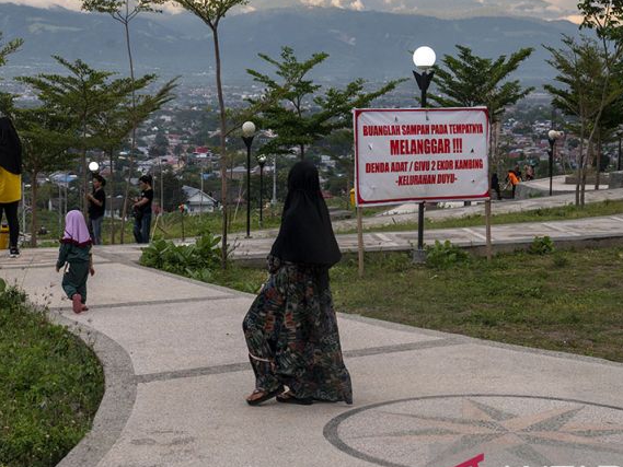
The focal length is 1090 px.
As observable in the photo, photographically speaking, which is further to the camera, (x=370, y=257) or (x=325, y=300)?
(x=370, y=257)

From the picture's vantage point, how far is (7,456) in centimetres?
653

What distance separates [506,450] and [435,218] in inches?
756

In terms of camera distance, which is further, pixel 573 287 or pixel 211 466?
pixel 573 287

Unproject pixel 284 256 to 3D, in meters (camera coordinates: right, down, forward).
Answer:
(-0.18, 0.15, 7.19)

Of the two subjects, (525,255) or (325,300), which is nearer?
(325,300)

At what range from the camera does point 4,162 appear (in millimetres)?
13777

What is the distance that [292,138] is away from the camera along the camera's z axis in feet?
110

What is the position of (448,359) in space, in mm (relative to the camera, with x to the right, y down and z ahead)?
(1081, 995, 8655)

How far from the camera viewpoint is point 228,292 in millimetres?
12179

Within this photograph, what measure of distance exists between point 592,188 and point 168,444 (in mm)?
31772

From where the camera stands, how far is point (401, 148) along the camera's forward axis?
14.6 metres

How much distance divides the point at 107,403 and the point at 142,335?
7.86 feet

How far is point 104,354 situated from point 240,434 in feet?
8.11

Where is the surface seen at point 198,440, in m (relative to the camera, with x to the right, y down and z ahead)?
(-0.66, 1.21, 6.40)

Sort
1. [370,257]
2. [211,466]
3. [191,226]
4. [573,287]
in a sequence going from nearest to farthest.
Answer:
[211,466], [573,287], [370,257], [191,226]

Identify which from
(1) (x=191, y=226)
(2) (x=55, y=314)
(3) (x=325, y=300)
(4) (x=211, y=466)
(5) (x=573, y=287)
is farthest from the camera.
(1) (x=191, y=226)

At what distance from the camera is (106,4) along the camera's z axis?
1287 inches

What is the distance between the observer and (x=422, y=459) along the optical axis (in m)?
5.97

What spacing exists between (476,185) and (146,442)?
9.50m

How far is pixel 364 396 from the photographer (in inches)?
295

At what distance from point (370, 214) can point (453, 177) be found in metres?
17.8

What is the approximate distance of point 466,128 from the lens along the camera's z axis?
49.2 feet
